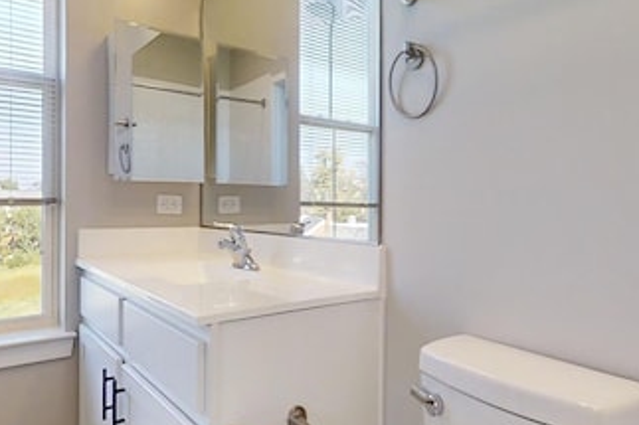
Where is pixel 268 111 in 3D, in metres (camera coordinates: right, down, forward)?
(-0.19, -0.36, 1.68)

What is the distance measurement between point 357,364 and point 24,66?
1586 mm

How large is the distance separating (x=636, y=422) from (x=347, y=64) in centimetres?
101

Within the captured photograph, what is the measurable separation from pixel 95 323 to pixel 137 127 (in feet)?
2.39

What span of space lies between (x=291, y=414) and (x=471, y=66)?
839 mm

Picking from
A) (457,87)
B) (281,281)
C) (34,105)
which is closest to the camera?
(457,87)

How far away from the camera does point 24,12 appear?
5.66ft

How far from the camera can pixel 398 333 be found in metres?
1.20

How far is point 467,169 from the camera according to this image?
105 cm

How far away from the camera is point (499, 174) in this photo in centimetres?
99

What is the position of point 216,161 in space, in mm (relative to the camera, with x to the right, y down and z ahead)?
(-430, -213, 1950)

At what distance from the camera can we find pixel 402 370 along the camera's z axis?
1201 mm

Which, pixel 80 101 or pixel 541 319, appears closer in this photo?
pixel 541 319

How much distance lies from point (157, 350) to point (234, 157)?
91cm

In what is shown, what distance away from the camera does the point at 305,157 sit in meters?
1.49

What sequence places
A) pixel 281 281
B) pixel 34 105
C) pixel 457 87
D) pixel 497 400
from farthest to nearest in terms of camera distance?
1. pixel 34 105
2. pixel 281 281
3. pixel 457 87
4. pixel 497 400

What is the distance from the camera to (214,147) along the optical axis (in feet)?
6.41

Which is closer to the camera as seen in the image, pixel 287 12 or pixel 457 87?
pixel 457 87

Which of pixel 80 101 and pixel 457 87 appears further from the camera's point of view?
pixel 80 101

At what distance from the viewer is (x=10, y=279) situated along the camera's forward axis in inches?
68.0

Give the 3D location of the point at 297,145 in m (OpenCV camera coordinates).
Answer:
(-0.08, -0.22, 1.53)

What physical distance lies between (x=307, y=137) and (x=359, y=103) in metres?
0.24

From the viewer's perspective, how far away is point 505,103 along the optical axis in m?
0.98
